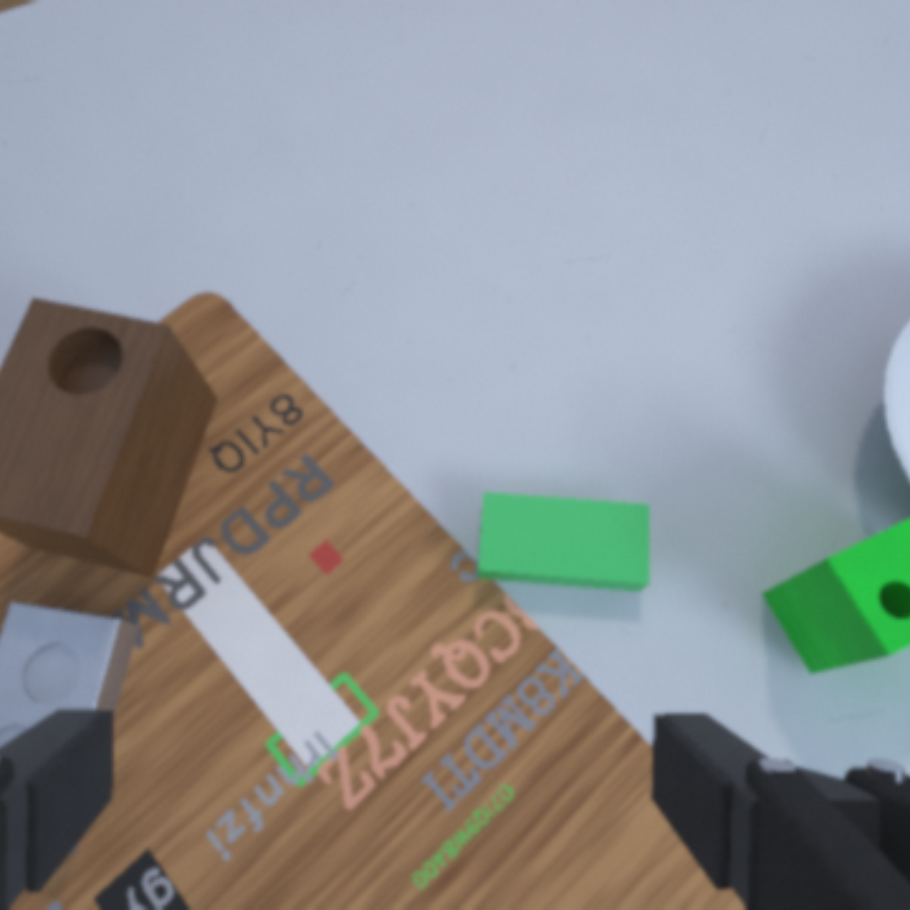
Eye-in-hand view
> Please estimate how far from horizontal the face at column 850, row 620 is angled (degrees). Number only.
89
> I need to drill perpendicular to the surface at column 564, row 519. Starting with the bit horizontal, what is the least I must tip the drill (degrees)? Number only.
90
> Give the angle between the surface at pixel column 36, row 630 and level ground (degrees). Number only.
1
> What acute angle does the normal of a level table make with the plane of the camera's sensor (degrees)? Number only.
70
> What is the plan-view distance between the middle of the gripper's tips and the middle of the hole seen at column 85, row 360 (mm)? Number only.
199
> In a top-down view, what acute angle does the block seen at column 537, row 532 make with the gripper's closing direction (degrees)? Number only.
5
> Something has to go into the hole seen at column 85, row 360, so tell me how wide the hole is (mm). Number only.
30
